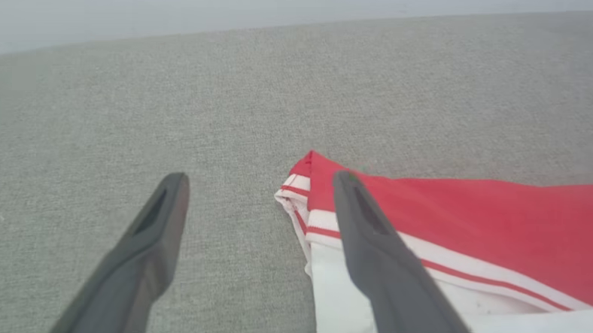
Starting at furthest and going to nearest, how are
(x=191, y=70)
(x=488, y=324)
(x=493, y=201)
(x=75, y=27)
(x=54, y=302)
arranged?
(x=75, y=27)
(x=191, y=70)
(x=493, y=201)
(x=54, y=302)
(x=488, y=324)

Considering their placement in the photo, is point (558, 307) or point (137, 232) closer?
point (137, 232)

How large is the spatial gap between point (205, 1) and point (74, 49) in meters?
0.225

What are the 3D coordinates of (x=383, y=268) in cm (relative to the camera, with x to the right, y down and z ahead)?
(1.7, 2.0, 7.5)

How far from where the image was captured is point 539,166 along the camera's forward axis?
0.264 m

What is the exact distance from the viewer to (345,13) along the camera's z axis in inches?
23.43

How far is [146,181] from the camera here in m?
0.247

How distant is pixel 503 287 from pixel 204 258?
16.0cm

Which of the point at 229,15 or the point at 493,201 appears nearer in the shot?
the point at 493,201

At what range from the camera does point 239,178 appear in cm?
25.0

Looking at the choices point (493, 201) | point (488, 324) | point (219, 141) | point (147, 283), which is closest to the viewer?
point (147, 283)

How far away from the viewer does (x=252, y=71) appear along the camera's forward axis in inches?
13.60

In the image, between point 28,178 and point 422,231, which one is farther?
point 28,178

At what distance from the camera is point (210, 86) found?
32.8 cm

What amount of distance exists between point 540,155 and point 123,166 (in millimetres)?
301

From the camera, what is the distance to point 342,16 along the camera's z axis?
0.598 m

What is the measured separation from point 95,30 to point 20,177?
392mm

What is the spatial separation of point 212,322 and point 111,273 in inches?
5.23

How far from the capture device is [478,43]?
386mm

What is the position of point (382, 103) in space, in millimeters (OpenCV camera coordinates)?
(72, -53, 309)

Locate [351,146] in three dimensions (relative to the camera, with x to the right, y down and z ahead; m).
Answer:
(0.041, -0.015, 0.273)

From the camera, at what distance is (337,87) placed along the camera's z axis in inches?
12.80

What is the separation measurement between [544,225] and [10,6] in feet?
2.287
